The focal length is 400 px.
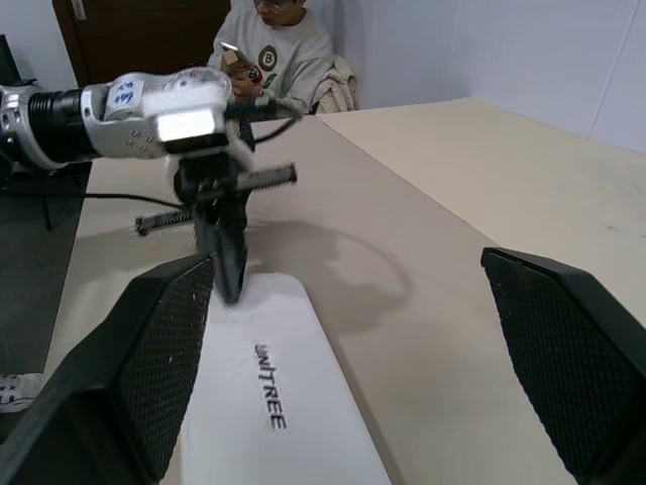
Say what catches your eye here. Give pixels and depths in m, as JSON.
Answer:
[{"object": "seated person", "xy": [277, 46], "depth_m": 1.282}]

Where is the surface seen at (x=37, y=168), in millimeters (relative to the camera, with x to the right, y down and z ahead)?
(-237, -64, 334)

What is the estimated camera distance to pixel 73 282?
343 millimetres

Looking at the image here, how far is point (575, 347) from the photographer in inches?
2.67

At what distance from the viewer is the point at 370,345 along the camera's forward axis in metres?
0.277

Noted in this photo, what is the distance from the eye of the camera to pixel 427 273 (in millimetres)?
353

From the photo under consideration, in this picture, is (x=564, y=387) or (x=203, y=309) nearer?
(x=564, y=387)

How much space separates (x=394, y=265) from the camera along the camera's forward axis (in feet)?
1.195

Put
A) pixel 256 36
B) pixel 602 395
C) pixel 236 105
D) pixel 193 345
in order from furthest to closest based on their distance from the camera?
pixel 256 36
pixel 236 105
pixel 193 345
pixel 602 395

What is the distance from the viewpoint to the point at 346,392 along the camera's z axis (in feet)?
0.771

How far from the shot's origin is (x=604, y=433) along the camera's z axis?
62 mm

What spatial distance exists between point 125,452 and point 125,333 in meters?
0.018

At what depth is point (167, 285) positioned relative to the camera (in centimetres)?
7.4

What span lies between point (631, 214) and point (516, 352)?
1.611 ft

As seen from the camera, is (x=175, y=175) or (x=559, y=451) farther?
(x=175, y=175)

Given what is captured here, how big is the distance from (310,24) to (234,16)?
0.875 feet

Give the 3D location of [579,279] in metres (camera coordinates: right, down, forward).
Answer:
(0.049, 0.007, 0.074)

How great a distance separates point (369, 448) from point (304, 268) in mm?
179
